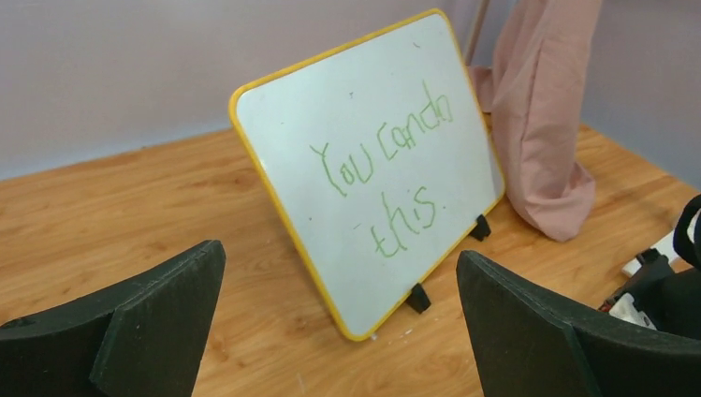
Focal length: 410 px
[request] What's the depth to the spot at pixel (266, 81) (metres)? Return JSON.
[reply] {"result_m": 0.369}
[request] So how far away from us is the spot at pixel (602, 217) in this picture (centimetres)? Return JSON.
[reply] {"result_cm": 61.5}
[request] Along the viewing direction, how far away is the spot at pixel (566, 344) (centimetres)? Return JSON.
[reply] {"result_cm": 7.6}
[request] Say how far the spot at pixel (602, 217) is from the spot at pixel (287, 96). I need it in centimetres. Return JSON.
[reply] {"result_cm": 51.3}
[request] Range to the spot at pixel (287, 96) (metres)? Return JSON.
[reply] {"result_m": 0.380}
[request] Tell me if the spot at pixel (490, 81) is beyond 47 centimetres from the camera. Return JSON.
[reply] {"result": true}
